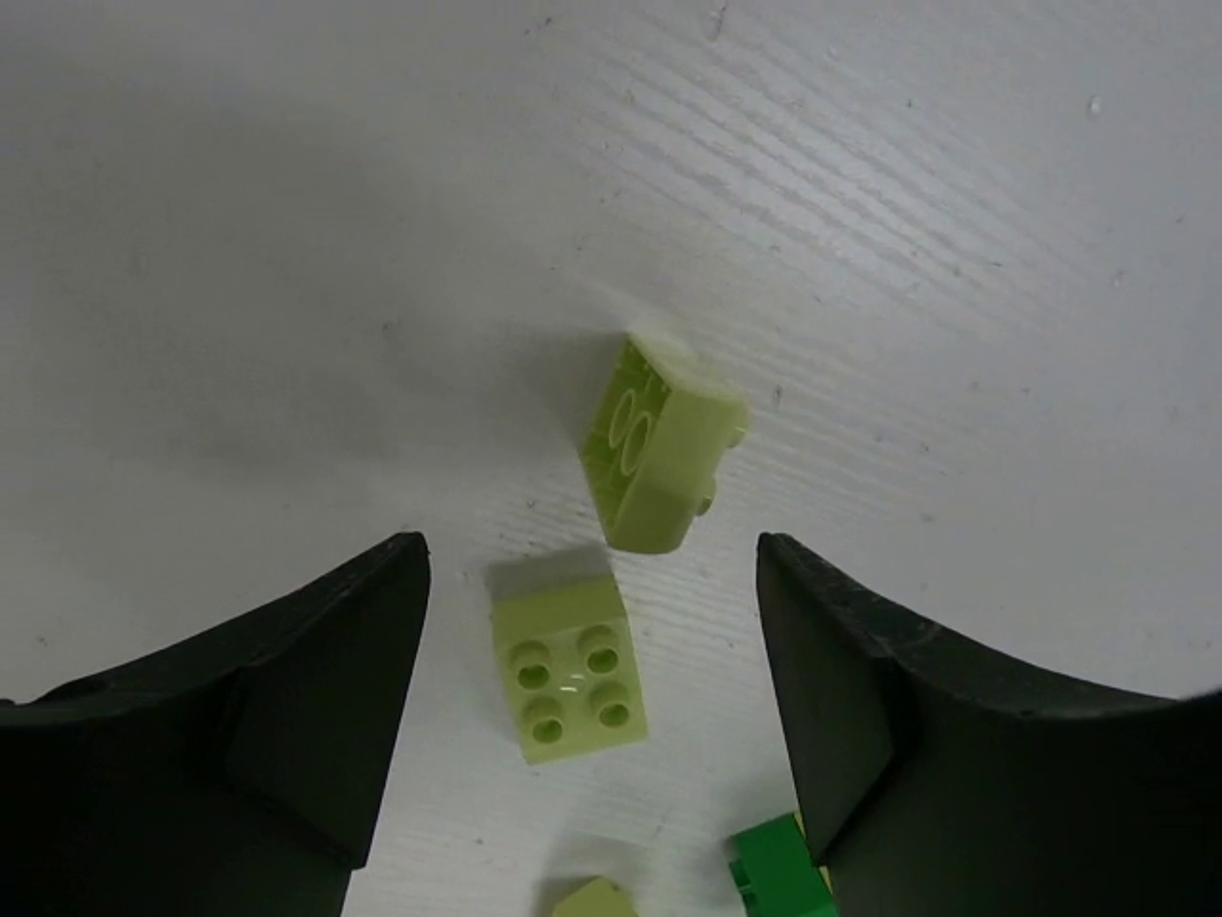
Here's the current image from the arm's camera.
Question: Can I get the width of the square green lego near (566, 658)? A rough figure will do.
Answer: about 30 millimeters

